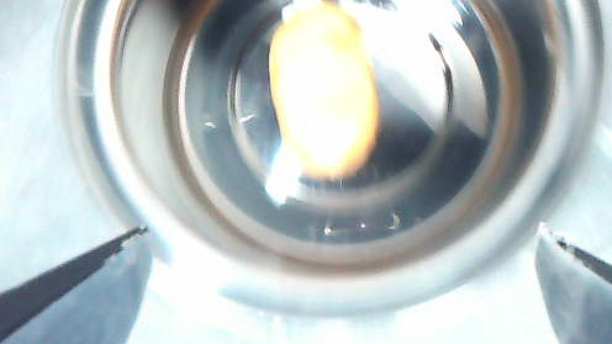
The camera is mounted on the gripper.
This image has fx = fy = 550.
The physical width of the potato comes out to 2.0 in.
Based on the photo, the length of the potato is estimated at 3.4 in.
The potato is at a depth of 10.2 in.
